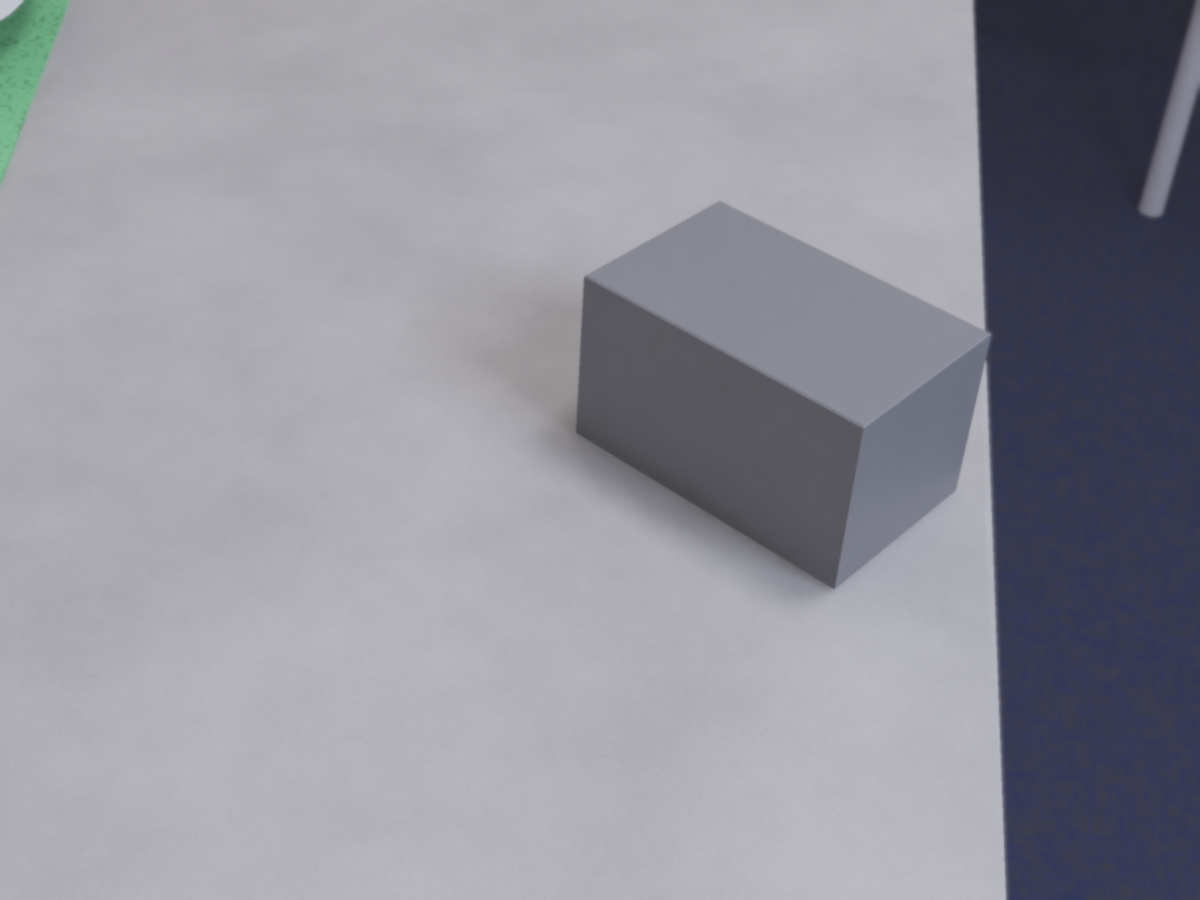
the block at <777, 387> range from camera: 40.9 centimeters.
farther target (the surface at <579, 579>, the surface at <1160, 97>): The surface at <1160, 97>.
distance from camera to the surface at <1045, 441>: 178.2 centimeters.
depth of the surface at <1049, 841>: 138.4 centimeters.
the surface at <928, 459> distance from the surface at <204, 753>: 18.4 centimeters.
